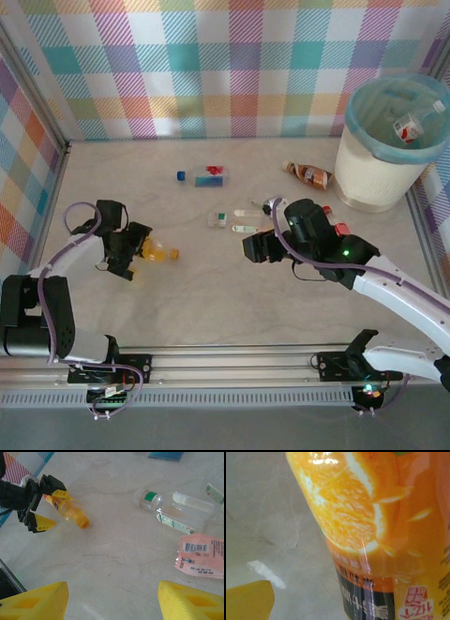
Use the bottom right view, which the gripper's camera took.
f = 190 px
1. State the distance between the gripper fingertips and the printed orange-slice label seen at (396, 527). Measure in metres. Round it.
0.05 metres
